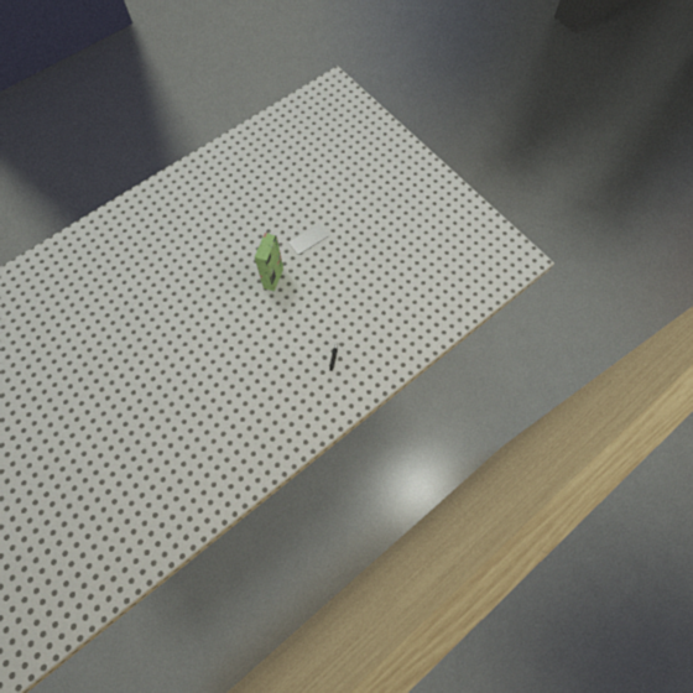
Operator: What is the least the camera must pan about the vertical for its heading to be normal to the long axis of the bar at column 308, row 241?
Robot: approx. 36 deg
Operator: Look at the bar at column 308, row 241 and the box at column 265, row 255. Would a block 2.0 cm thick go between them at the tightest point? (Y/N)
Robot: Y
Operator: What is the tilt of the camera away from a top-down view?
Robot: approx. 22 deg
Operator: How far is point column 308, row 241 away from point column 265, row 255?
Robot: approx. 14.7 cm
